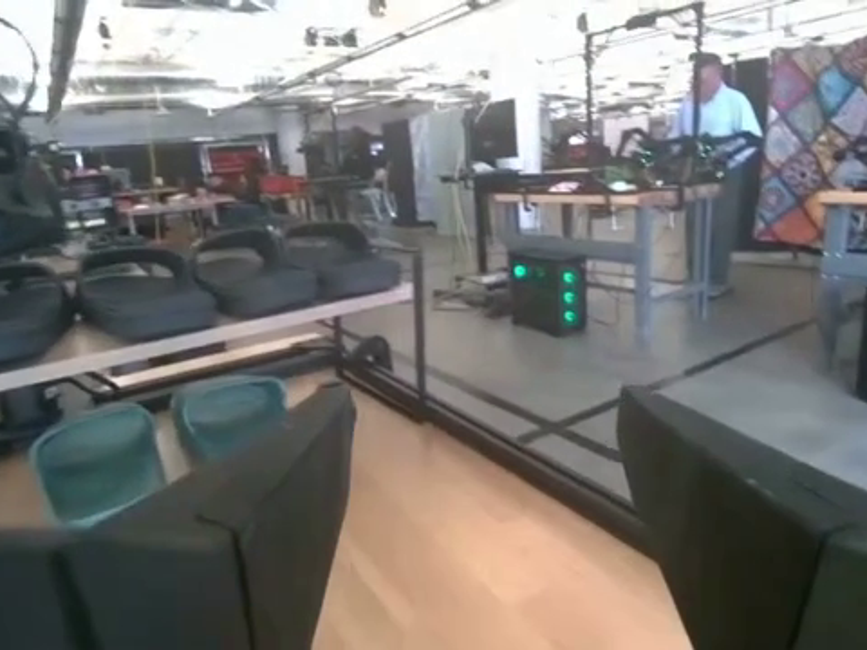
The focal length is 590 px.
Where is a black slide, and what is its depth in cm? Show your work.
Pixel: (141, 306)
Edges: (76, 294), (206, 294)
Apparent size = 206 - 76 = 130 px
Actual size ≈ 11.4 cm
Depth = focal length × actual size / apparent size = 590 × 11.4 / 130 = 51.7 cm
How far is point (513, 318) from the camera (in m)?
3.815
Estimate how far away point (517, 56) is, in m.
4.384
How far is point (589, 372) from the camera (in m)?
2.908
